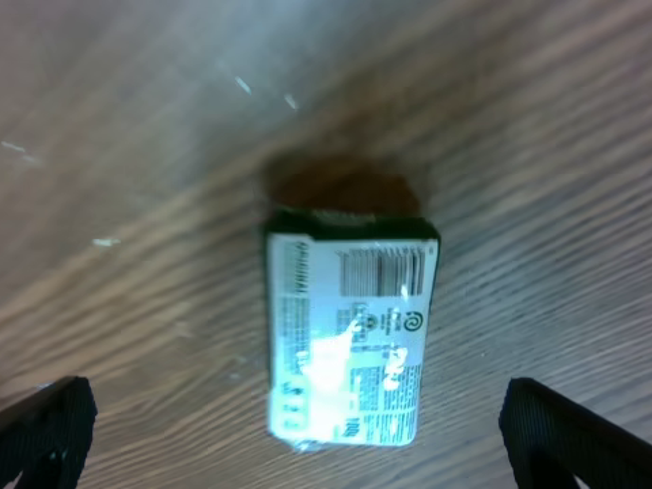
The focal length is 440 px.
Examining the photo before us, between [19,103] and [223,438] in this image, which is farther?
[223,438]

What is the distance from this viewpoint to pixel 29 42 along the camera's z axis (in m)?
0.137

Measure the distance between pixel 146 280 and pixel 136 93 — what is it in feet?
0.238

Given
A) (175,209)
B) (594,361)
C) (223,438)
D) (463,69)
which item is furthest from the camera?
(223,438)

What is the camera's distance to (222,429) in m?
0.205

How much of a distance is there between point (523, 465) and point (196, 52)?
0.462 feet

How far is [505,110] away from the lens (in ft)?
0.471

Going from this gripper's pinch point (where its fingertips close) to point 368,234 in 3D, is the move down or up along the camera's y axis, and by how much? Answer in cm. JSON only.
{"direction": "up", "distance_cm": 3.8}

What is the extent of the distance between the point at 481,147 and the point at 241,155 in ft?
0.263

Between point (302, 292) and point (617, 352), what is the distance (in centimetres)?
13.1

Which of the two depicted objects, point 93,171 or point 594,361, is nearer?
point 93,171

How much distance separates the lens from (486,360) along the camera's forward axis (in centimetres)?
18.4

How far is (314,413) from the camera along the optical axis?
153 millimetres

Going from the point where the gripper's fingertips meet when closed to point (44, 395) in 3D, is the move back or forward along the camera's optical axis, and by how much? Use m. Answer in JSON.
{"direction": "back", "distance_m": 0.017}

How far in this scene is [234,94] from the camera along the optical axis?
0.143m

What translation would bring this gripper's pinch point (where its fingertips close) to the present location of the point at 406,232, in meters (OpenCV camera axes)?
(0.032, -0.038, 0.041)

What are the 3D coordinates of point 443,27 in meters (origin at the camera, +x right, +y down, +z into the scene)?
(0.035, -0.065, 0.134)

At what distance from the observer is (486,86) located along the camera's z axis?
14.1cm

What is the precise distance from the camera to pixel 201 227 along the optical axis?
0.163 metres

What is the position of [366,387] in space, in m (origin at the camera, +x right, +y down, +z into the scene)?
(0.013, 0.048, 0.148)

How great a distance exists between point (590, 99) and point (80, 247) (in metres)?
0.187

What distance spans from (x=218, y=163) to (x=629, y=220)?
0.468 ft

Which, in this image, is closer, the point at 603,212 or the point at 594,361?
the point at 603,212

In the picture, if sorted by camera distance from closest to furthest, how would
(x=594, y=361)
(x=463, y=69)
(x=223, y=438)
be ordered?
(x=463, y=69)
(x=594, y=361)
(x=223, y=438)

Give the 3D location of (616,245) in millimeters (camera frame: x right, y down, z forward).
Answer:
(101, 0, 161)

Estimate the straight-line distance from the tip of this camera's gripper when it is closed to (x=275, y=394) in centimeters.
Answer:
6.1

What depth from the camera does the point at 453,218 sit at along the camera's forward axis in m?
0.159
